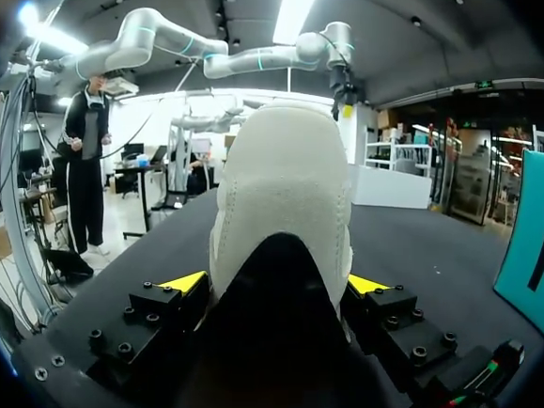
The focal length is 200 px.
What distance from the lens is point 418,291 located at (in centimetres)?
13.2

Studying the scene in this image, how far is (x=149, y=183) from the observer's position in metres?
2.220

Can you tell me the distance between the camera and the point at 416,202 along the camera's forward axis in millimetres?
484

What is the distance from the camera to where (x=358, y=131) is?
4568 mm

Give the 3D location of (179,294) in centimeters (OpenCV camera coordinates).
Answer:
(-4.0, 3.9, 7.3)

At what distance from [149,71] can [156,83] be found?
1.567ft

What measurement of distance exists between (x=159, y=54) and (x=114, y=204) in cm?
344.6

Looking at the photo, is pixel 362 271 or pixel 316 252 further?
pixel 362 271

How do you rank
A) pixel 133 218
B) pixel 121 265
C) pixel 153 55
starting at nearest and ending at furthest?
1. pixel 121 265
2. pixel 133 218
3. pixel 153 55

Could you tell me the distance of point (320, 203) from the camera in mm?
75

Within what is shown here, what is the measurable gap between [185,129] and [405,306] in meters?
2.115

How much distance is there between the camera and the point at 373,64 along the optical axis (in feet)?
10.458

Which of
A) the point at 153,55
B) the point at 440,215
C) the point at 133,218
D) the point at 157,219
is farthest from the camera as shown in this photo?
the point at 153,55

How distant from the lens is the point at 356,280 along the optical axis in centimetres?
9.6

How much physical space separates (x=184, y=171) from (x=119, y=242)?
42.21 inches

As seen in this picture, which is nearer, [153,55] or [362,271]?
[362,271]

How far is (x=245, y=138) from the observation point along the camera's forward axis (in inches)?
3.10

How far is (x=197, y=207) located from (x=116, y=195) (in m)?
4.779

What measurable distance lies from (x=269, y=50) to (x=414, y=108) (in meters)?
4.755

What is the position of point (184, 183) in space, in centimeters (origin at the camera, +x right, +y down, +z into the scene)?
(-97.7, -22.7, 207.1)

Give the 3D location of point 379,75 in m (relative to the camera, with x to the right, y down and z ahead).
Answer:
(2.602, -3.154, 3.601)

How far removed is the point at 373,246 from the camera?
23.4 cm
